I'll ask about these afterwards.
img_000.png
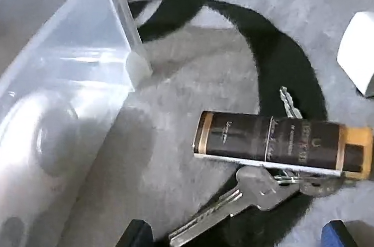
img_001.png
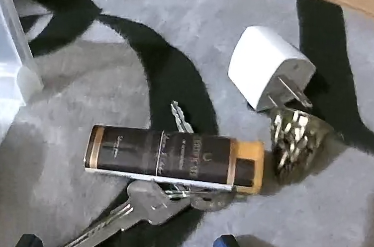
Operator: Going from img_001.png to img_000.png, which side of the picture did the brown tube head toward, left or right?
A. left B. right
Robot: B
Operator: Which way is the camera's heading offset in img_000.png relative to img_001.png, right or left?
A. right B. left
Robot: B
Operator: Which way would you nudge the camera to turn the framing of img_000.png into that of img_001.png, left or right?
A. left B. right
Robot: B
